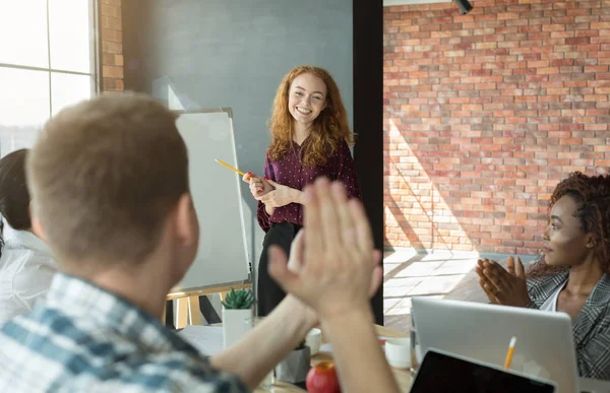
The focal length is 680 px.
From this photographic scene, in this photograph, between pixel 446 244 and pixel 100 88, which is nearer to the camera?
pixel 100 88

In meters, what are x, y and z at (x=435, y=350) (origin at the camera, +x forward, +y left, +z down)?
(1.29, -0.25, 0.29)

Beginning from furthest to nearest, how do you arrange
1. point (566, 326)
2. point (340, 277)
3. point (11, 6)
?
point (11, 6) → point (566, 326) → point (340, 277)

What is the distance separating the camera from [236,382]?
67cm

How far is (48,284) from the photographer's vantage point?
6.48 ft

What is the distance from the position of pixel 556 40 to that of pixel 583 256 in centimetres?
541

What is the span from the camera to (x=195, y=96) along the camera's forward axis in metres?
4.14

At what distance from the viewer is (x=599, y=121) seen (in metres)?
6.79

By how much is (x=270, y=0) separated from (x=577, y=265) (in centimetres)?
250

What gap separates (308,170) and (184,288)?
0.89 m

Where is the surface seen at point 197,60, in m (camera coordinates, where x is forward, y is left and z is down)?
(4.12, 0.65, -0.83)

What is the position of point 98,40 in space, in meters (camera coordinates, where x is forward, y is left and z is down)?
(4.13, 1.27, -0.96)

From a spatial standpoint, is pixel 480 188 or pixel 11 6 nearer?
pixel 11 6

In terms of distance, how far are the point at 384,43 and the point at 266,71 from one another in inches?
150

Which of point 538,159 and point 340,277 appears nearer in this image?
point 340,277

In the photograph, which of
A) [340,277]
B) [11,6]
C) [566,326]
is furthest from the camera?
[11,6]

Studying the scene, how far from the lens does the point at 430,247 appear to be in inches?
301

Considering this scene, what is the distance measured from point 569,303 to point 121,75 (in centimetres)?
316

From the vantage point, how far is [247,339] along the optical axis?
1026mm

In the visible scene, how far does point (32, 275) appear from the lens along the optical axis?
6.41 ft

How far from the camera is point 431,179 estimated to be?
749 cm

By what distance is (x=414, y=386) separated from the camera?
4.18 ft

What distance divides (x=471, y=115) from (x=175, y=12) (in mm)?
3992
